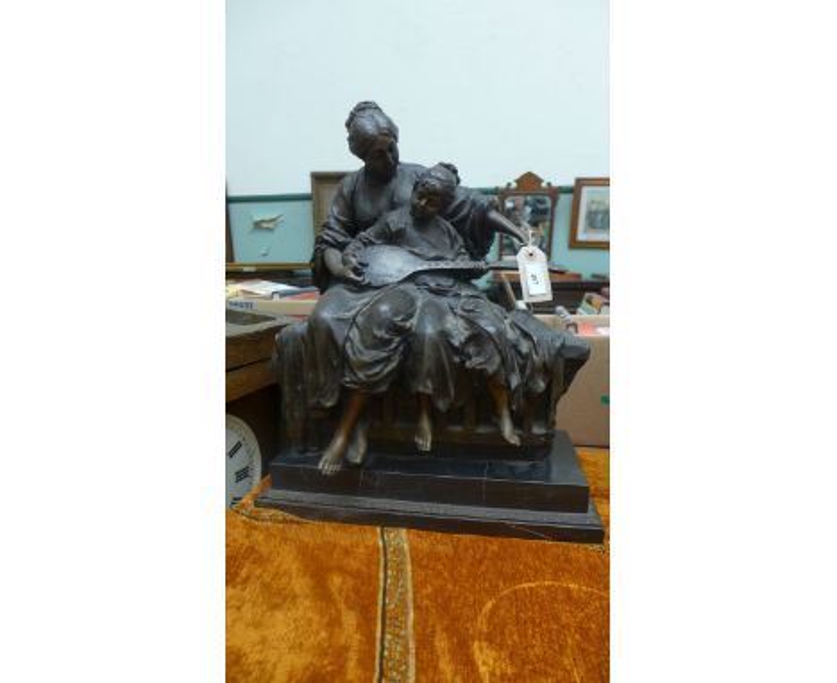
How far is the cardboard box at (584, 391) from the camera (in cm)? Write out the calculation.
Endpoints: (578, 315), (577, 445)
True size ≈ 16.1 cm
Size in pixels = √((578 − 577)² + (445 − 315)²) = 130 px
Focal length ≈ 600 px
Depth = focal length × true size / size in pixels = 600 × 16.1 / 130 = 74.3 cm
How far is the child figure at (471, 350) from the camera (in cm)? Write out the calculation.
Endpoints: (427, 167), (427, 452)
True size ≈ 24.6 cm
Size in pixels = 452 − 167 = 285 px
Depth = focal length × true size / size in pixels = 600 × 24.6 / 285 = 51.8 cm
